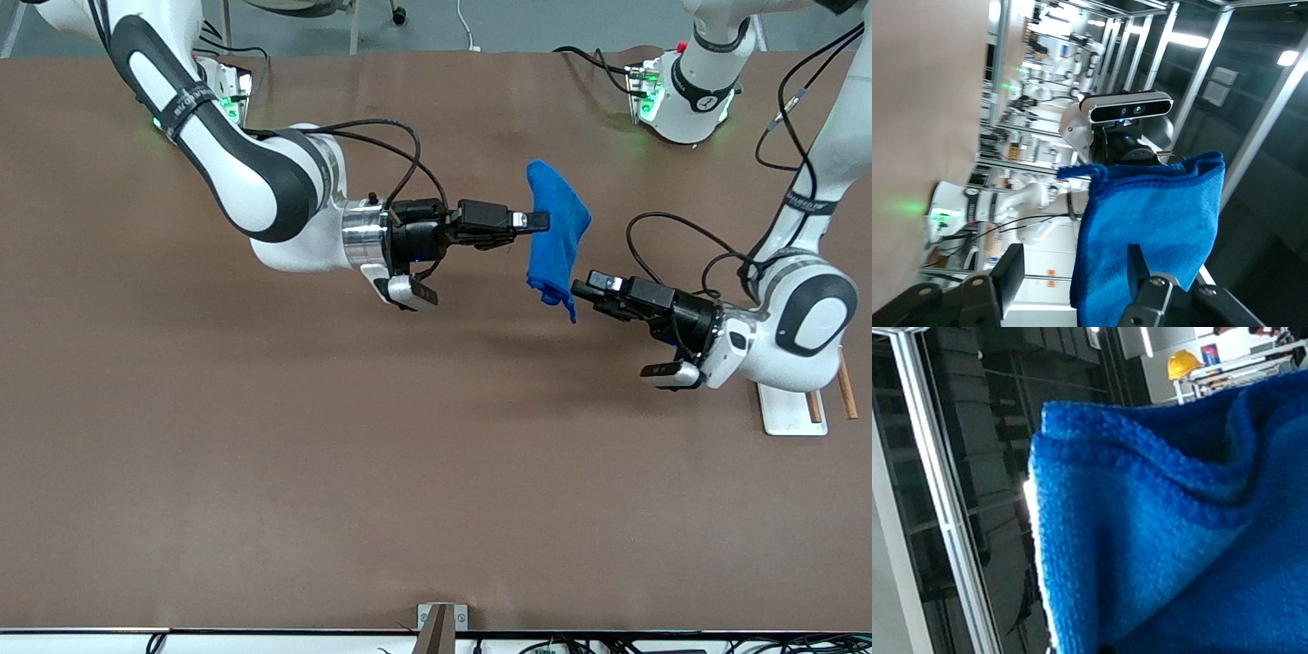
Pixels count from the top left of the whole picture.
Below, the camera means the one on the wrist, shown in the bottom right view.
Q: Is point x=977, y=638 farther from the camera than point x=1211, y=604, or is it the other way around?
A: When point x=977, y=638 and point x=1211, y=604 are compared by camera distance, the farther is point x=977, y=638.
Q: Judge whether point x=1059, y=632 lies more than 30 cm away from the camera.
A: No
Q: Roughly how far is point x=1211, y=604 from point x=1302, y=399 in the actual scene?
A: The distance of point x=1211, y=604 from point x=1302, y=399 is about 8.4 cm.
